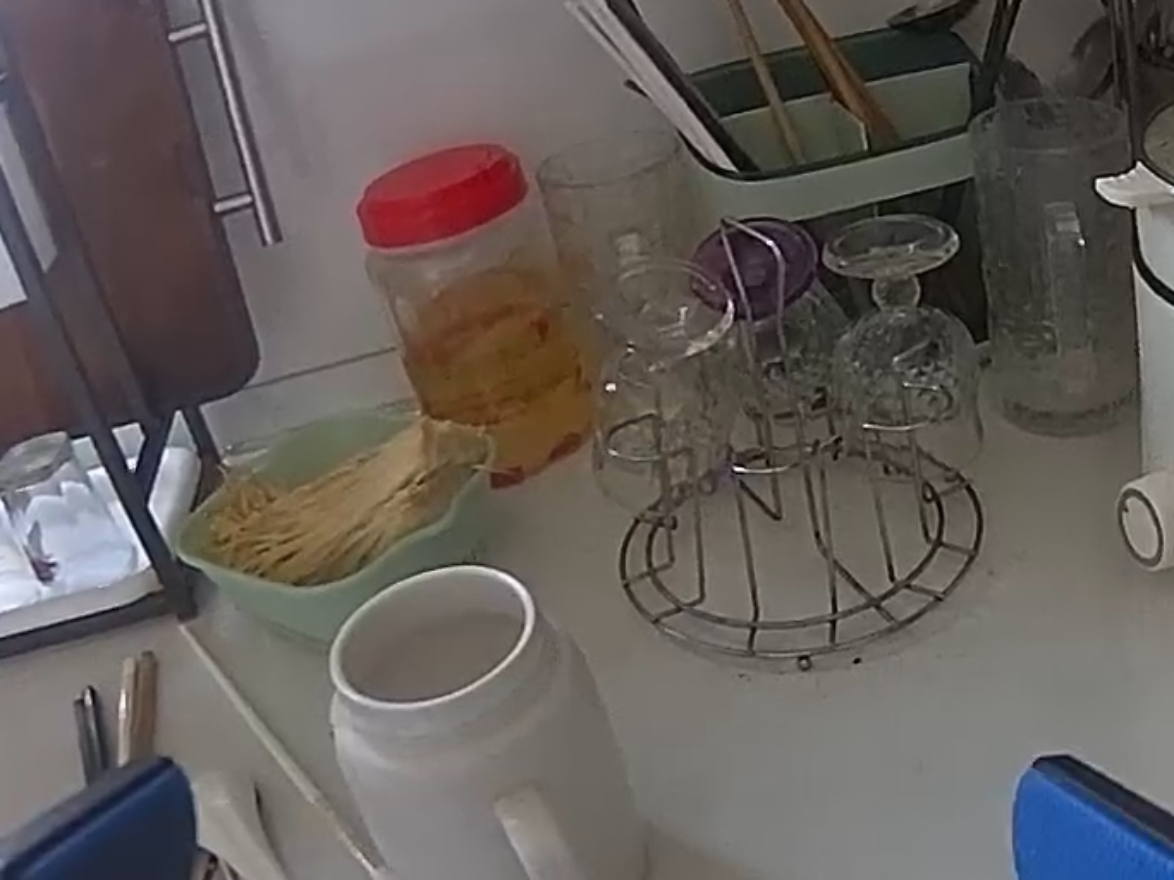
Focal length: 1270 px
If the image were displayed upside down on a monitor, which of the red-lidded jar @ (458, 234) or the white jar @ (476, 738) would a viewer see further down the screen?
the red-lidded jar
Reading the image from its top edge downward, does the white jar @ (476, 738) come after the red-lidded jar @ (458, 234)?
yes
